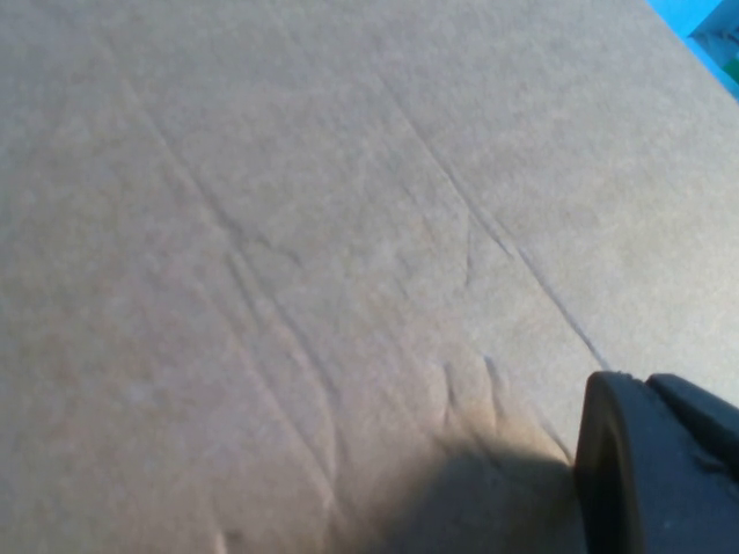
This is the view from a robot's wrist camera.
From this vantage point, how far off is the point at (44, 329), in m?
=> 0.100
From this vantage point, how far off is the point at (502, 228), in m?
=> 0.146
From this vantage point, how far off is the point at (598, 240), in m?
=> 0.154
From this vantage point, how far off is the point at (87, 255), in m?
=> 0.109
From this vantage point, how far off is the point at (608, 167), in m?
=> 0.169
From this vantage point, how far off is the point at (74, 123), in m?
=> 0.120
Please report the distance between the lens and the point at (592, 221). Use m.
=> 0.156
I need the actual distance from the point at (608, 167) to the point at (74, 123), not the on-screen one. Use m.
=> 0.118
